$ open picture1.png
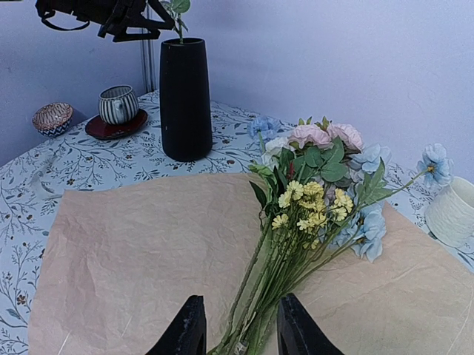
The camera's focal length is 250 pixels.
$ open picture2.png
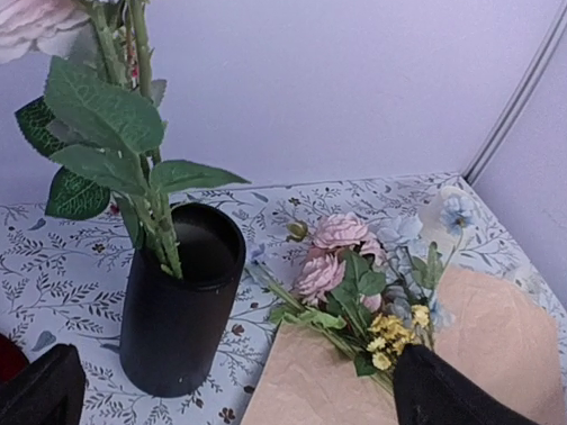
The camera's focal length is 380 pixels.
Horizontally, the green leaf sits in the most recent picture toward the left.
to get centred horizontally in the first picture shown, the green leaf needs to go left.
